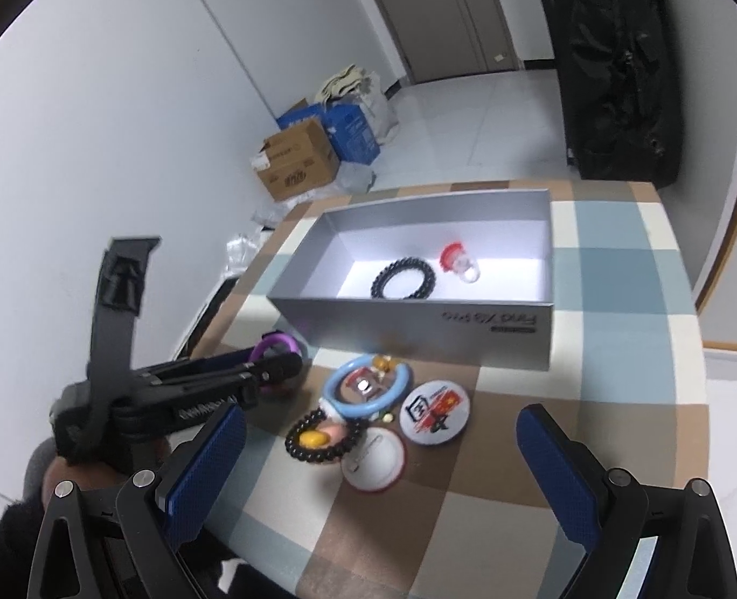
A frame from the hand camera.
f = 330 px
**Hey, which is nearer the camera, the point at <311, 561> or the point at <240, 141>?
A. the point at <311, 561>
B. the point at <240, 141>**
A

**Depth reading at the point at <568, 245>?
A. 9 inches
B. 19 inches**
A

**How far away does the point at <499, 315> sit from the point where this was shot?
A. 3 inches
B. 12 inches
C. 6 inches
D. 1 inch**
C

